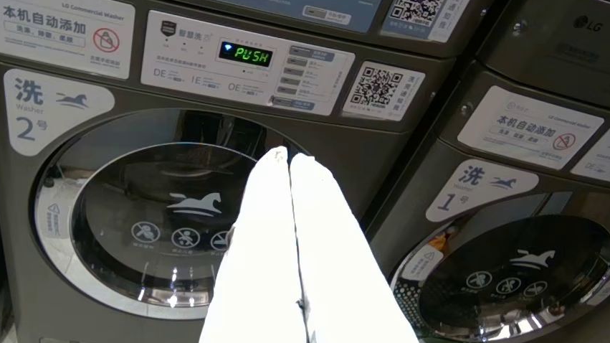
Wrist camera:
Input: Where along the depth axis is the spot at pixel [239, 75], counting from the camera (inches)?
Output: 25.8 in
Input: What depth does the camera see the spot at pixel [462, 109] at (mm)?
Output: 786 mm
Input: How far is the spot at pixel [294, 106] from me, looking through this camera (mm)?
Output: 710 mm
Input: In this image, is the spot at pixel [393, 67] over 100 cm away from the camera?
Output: nope
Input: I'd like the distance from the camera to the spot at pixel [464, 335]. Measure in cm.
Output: 115.3 cm
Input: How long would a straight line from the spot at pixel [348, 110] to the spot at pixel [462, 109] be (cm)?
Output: 18.5 cm
